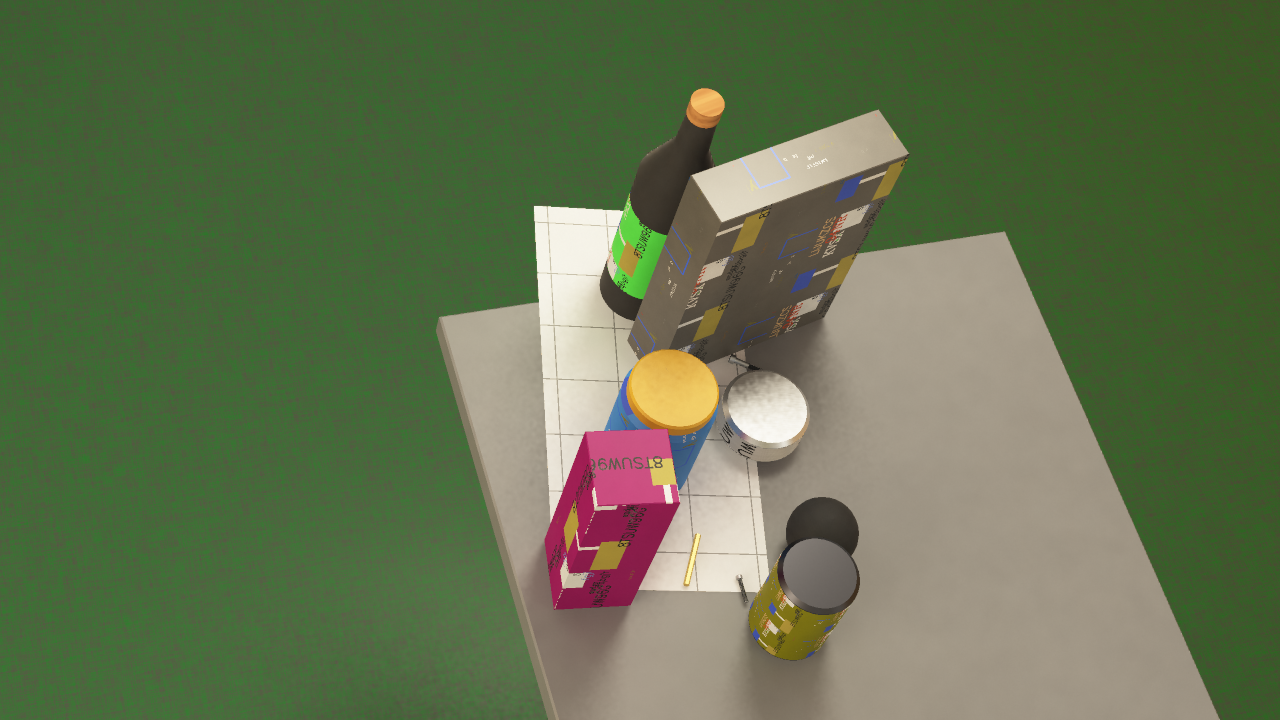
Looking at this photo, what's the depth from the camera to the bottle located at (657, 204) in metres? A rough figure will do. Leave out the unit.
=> 1.9
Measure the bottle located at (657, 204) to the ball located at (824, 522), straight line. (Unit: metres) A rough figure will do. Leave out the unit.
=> 0.3
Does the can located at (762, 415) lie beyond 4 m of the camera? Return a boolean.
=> False
